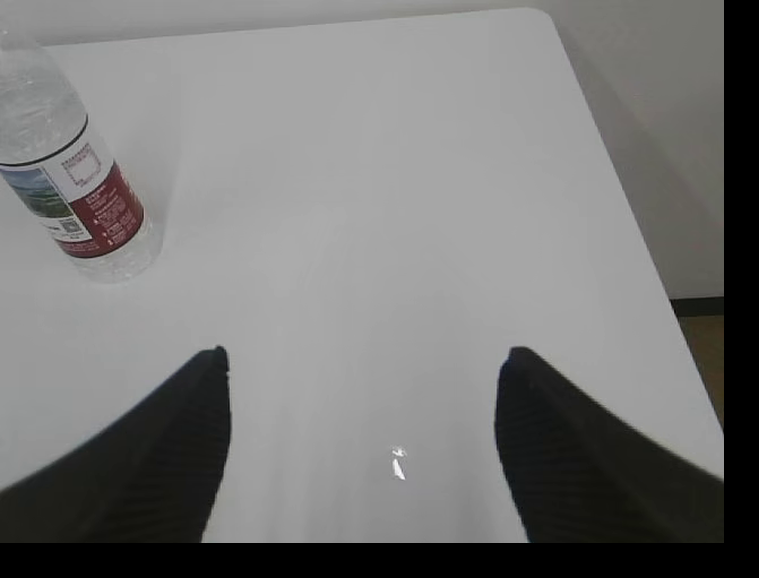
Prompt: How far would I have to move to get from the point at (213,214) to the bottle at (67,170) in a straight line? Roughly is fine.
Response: 5 inches

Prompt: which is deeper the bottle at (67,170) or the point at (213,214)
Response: the point at (213,214)

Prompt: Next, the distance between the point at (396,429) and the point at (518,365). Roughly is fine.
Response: 10 inches

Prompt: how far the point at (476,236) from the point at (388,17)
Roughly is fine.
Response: 13 inches

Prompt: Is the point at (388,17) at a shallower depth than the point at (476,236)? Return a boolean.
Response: false

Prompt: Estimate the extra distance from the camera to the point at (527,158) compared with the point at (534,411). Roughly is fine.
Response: 15 inches

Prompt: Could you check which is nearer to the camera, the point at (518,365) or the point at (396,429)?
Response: the point at (518,365)

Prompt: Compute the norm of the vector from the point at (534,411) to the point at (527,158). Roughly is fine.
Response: 16 inches

